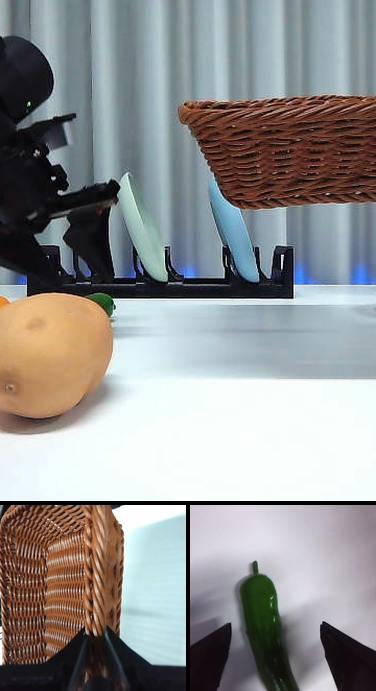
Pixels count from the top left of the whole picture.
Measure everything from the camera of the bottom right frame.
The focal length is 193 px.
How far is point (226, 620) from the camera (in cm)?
18.5
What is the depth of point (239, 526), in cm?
22.1
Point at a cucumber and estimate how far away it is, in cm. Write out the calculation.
Location: (263, 624)
Opposite edges: (246, 633), (281, 625)
Size in pixels = sqrt((281 - 246)^2 + (633 - 625)^2) = 36 px
Physical size ≈ 3.2 cm
Depth = focal length * physical size / size in pixels = 193 * 3.2 / 36 = 17.2 cm
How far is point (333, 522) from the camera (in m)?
0.24
